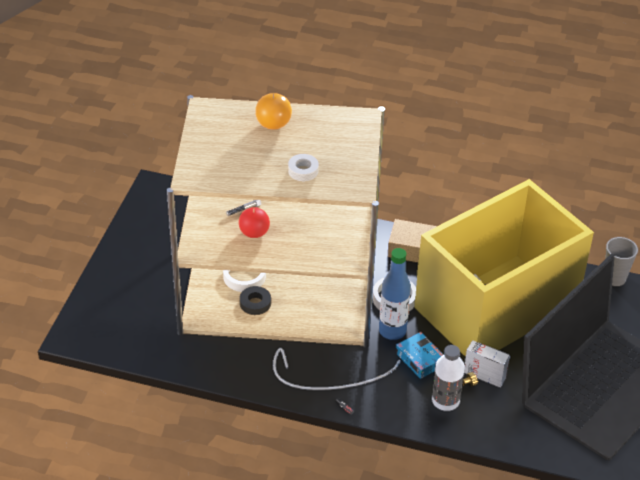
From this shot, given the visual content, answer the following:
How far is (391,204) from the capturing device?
4380 mm

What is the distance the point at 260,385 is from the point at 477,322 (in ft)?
1.52

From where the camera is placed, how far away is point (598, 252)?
13.941 ft

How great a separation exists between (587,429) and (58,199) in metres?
2.05

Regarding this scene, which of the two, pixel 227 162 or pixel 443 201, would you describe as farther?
pixel 443 201

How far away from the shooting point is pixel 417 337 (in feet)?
9.94

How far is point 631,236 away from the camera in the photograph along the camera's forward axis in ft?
14.11

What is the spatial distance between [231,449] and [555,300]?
105.4 centimetres

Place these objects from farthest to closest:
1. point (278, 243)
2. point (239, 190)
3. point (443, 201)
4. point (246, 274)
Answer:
point (443, 201) > point (246, 274) > point (278, 243) > point (239, 190)

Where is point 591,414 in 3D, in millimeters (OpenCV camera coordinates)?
(550, 353, 2912)

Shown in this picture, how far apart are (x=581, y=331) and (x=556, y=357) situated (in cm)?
9.2

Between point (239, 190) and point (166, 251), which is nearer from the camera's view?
point (239, 190)

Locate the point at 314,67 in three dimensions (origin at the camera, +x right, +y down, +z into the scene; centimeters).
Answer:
(-1.9, -58.2, 485.4)

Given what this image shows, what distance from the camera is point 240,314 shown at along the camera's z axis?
3090 millimetres

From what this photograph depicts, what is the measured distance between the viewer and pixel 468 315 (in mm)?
2952

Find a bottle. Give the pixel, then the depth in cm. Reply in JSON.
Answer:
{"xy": [448, 379], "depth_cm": 286.0}

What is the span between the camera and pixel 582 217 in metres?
4.36

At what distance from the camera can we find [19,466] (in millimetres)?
3658
